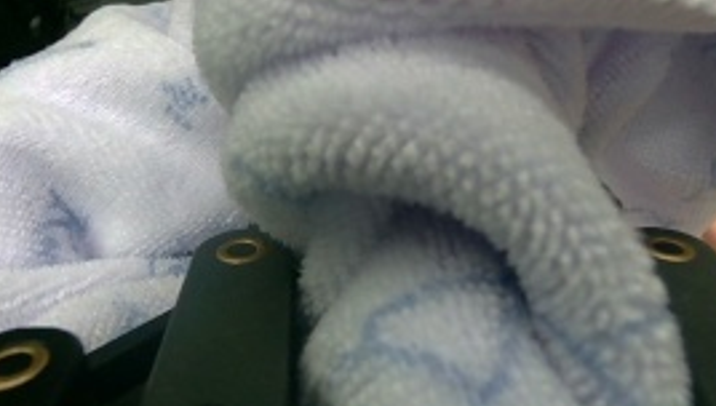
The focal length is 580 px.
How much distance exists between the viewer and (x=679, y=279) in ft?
0.245

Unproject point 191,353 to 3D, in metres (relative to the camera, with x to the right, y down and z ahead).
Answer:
(-0.018, 0.016, 0.065)

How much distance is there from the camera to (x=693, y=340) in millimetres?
64

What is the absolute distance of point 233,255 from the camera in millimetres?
85

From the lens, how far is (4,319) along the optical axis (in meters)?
0.097

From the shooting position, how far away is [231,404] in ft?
0.191

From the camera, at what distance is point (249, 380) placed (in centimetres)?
6.1

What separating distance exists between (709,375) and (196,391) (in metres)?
0.053

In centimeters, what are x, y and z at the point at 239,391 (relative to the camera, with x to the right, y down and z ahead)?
(-1.2, 1.9, 6.0)

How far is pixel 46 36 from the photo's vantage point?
1323 mm

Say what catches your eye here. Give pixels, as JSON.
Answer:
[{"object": "terry roll", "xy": [458, 249]}]

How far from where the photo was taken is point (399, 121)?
62mm
